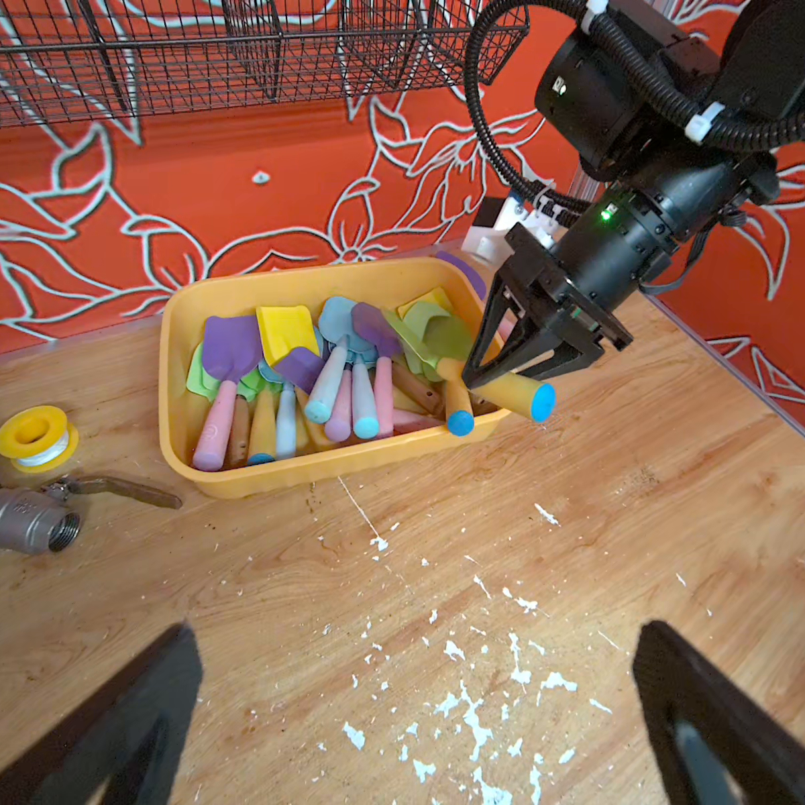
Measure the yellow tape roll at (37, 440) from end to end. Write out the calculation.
Real size ≈ 6.2 cm
Opposite edges: (17, 413), (56, 467)
Size in pixels = √((56 − 17)² + (467 − 413)²) = 67 px
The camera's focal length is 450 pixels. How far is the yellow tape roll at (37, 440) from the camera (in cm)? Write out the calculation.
Distance = focal length × real size ÷ size in pixels = 450 × 6.2 ÷ 67 = 41.6 cm
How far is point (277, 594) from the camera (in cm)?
39.5
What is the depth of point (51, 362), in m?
0.511
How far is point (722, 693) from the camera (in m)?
0.072
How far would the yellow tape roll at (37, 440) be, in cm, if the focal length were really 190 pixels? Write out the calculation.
Distance = focal length × real size ÷ size in pixels = 190 × 6.2 ÷ 67 = 17.6 cm
